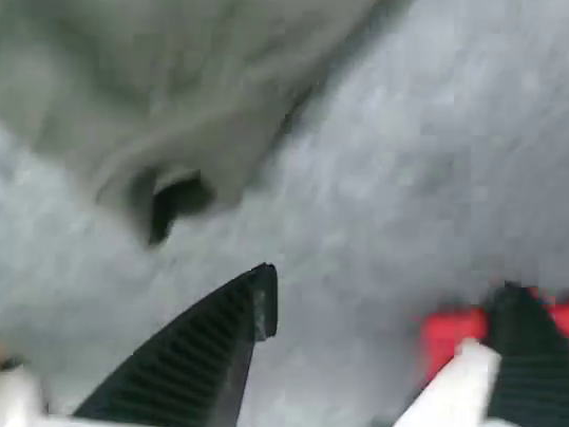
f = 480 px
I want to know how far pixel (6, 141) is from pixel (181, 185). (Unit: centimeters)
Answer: Approx. 6.7 cm.
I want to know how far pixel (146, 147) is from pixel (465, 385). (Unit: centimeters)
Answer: Approx. 14.3 cm.
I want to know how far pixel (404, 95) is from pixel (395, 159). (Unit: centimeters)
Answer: Approx. 2.3 cm.
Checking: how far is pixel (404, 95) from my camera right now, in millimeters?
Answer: Approx. 160 mm.
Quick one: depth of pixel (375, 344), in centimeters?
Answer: Approx. 21.2 cm.
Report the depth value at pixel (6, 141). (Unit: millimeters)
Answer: Approx. 182 mm.
